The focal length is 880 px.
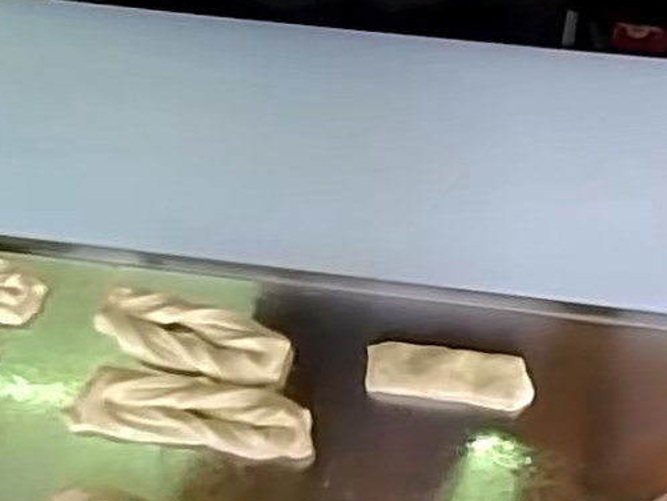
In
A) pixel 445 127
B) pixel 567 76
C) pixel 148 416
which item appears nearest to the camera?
pixel 148 416

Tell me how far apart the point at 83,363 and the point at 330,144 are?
25.0cm

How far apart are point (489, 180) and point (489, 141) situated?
0.027m

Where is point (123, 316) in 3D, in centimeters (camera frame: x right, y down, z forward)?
(-12.5, 4.0, 55.1)

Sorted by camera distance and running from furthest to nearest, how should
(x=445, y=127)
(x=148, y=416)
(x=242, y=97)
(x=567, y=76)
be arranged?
(x=242, y=97) → (x=445, y=127) → (x=567, y=76) → (x=148, y=416)

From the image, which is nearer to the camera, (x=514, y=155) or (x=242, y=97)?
(x=514, y=155)

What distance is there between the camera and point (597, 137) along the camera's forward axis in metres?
0.560

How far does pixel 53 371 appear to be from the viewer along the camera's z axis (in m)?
0.538

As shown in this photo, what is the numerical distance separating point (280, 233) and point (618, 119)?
0.273 metres

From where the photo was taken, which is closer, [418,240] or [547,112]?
[547,112]

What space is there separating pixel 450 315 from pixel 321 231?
6.33 inches

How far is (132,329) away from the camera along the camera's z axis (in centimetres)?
54.4

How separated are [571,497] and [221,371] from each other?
311 millimetres

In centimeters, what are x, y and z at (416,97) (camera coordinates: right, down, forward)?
(6.2, -11.3, 65.5)

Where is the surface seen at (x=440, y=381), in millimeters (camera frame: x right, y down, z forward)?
(60, 73, 488)

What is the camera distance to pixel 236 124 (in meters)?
0.712

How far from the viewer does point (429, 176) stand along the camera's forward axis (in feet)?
2.121

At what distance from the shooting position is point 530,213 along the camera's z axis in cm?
59.5

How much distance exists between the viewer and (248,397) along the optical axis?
1.653 ft

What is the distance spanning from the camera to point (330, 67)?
2.266 feet

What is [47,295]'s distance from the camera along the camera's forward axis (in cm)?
56.0

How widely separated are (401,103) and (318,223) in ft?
0.362
